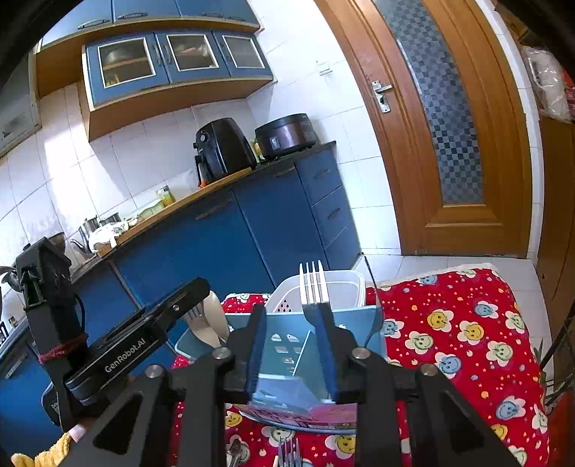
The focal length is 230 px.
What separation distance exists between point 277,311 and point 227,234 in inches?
19.71

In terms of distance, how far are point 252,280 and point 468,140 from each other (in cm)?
120.8

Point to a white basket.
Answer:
(345,287)

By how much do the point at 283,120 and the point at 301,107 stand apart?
305mm

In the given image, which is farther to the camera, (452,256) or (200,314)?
(452,256)

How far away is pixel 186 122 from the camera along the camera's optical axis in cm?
113.5

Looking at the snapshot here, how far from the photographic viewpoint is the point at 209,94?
3.597 feet

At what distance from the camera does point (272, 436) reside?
0.174 m

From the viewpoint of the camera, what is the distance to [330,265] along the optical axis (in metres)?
1.238

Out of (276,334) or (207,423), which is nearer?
(207,423)

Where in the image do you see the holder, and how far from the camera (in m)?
[284,351], 0.214 m

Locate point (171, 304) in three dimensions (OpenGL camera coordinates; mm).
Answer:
(-85, -51, -147)

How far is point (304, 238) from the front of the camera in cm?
107.3

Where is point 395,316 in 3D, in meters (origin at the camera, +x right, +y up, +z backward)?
(0.159, -0.119, -0.295)

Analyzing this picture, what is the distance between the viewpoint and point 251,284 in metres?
0.831

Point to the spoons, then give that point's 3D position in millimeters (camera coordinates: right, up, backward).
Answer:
(213, 318), at (-77, -86, -216)

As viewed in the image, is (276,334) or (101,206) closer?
(276,334)

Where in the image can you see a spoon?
[234,454]

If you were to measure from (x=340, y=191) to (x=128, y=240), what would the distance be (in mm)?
1151

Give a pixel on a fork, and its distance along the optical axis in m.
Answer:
(313,287), 0.177 m

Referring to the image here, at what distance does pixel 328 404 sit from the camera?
0.435ft

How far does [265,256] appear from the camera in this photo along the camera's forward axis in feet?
2.917
